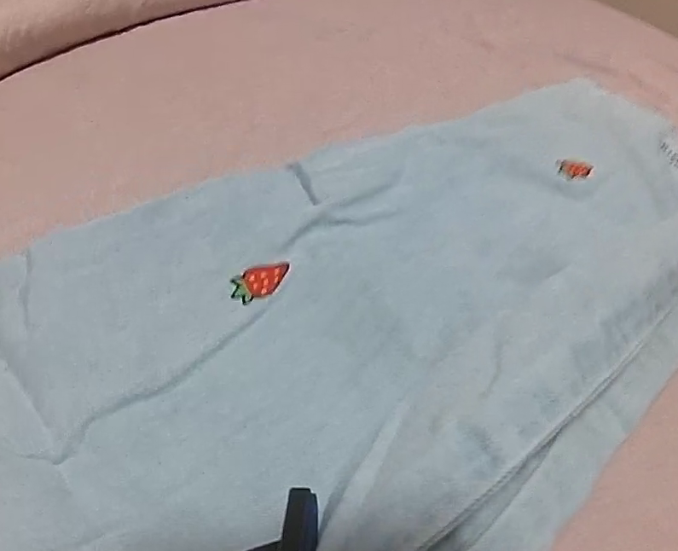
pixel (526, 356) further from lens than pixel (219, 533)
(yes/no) yes
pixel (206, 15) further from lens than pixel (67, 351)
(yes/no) yes
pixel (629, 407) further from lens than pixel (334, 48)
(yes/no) no
